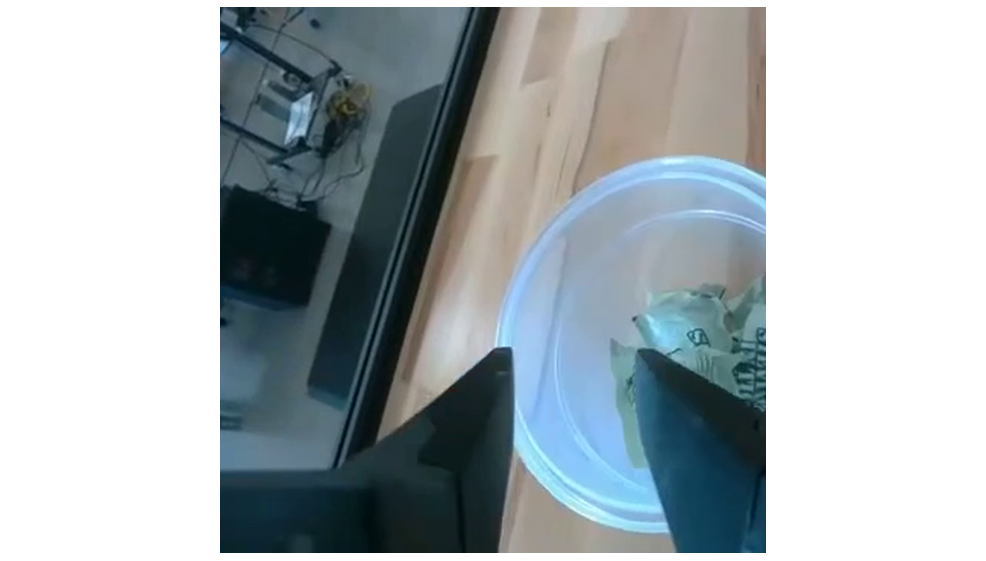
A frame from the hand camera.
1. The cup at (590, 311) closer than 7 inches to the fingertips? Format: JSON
{"estimate": true}
